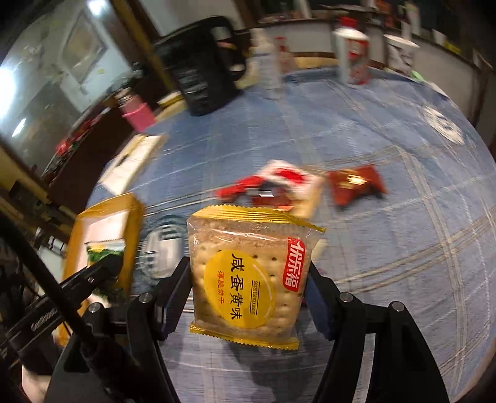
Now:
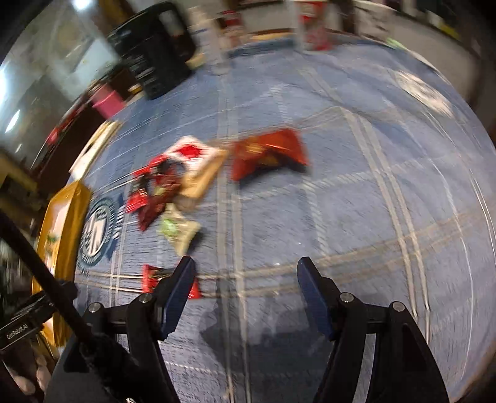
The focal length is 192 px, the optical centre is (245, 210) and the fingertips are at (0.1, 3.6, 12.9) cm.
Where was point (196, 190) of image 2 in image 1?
[307, 212]
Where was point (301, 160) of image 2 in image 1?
[383, 190]
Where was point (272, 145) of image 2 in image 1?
[368, 179]
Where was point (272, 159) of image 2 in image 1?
[367, 189]
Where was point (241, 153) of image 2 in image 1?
[344, 183]
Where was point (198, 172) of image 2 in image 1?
[309, 196]
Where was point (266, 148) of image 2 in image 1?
[365, 180]
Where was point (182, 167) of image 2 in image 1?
[290, 190]
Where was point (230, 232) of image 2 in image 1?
[340, 246]
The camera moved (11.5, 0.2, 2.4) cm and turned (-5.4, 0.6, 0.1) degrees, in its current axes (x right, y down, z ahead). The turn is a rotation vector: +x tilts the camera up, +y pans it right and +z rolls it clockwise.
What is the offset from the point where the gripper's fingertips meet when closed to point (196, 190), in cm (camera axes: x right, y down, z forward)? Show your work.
Match in image 1: (307, 212)
Lens distortion: small
Corrected for the turn = (307, 212) rotated by (5.4, -0.6, -0.1) degrees = (305, 194)
Shift in x = 305 − 196 = 109 px
Pixels from centre = 305 − 245 = 60 px
Depth = (focal length × move right − pixels from centre × move ahead) / shift = (192 × 11.5 − 60 × 2.4) / 109 = (2208 − 144) / 109 = 2064 / 109 = 18.9 cm
Right of the camera ≈ -5.0 cm
Down from the camera ≈ -2.0 cm
Offset = (right, down, depth) − fingertips = (-5.0, -2.0, 18.9) − (0.1, 3.6, 12.9) = (-5.1, -5.6, 6.0) cm
Would closing now pinch that exact spot? no
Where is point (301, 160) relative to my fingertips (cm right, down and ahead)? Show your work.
Match in image 1: (383, 190)
Lens distortion: too large to triangulate
Depth by eye ≈ 15.9 cm
Right of the camera ≈ 4.9 cm
Down from the camera ≈ -4.4 cm
Offset = (right, down, depth) − fingertips = (4.9, -4.4, 15.9) − (0.1, 3.6, 12.9) = (4.8, -8.0, 3.0) cm
Would closing now pinch that exact spot? no
